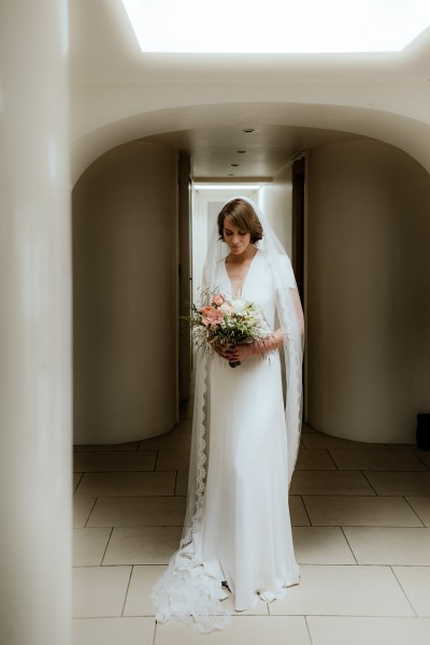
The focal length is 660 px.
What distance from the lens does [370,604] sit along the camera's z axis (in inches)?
136

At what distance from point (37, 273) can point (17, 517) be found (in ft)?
1.87

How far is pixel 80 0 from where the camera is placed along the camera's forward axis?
279 centimetres

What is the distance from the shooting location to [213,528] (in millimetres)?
3719

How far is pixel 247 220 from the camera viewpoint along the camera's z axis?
3674 millimetres

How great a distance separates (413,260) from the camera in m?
6.29

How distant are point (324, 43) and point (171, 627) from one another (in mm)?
3183

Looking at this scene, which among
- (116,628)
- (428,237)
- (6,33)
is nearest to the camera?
(6,33)

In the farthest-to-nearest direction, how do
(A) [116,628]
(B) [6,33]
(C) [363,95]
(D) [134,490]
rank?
(D) [134,490], (C) [363,95], (A) [116,628], (B) [6,33]

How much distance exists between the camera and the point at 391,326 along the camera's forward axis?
6.37 m

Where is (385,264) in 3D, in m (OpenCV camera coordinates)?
(1.64, -0.55, 6.34)

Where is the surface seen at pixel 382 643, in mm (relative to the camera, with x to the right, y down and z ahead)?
(785, 1507, 3090)

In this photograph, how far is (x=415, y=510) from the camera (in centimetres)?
477

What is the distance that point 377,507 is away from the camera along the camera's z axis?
15.8 feet

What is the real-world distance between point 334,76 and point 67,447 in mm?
3035

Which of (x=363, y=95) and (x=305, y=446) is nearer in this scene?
(x=363, y=95)

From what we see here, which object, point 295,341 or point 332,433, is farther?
point 332,433

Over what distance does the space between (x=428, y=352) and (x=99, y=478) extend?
130 inches

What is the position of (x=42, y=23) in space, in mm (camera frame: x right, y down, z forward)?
(-405, -703, 1544)

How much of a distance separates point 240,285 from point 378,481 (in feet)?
8.25

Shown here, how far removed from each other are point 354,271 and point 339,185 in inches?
34.0

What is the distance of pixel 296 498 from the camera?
498 centimetres

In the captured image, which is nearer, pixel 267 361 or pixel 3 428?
pixel 3 428
